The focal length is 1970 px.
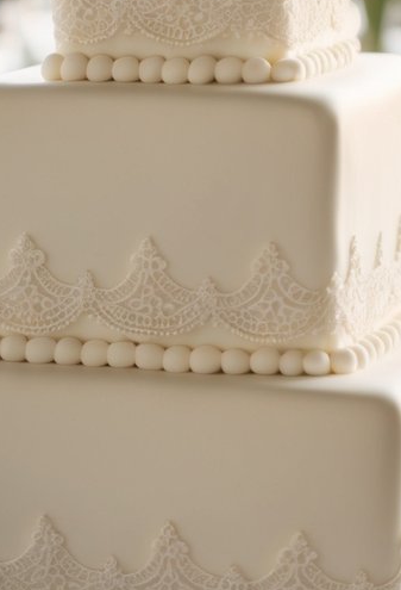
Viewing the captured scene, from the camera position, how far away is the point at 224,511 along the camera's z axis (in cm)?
172

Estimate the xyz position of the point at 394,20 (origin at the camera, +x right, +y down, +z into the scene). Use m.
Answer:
(0.39, -0.54, 3.91)

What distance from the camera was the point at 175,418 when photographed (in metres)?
1.73

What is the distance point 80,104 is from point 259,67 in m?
0.16

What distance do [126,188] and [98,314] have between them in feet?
0.38

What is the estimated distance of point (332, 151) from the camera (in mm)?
1702

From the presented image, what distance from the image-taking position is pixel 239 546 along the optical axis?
5.65 ft

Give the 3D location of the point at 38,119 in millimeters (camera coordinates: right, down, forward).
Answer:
(-146, -157, 1771)

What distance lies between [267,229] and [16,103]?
0.85 ft

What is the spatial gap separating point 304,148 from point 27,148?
257 mm

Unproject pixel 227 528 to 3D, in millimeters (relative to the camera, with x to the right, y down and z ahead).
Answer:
(24, 201, 1724)

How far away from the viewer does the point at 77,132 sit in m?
1.76

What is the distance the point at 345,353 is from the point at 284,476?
120mm

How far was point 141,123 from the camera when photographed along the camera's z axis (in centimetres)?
174

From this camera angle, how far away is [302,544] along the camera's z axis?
1.70m

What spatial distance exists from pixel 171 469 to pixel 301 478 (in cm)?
12

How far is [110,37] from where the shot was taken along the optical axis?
1.80 meters

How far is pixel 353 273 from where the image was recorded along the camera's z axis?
69.5 inches
